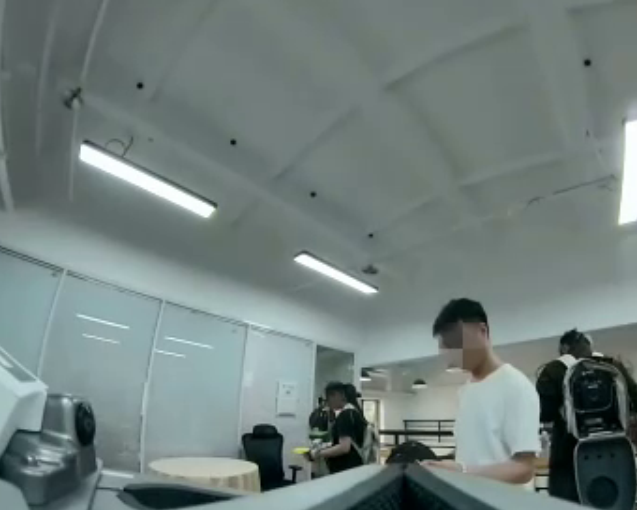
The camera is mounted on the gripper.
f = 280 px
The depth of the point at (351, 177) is 125 in.
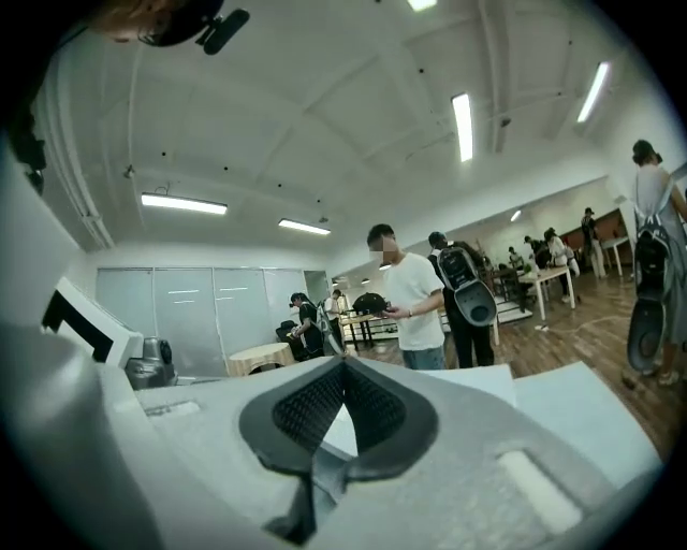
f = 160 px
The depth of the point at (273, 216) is 138 in.
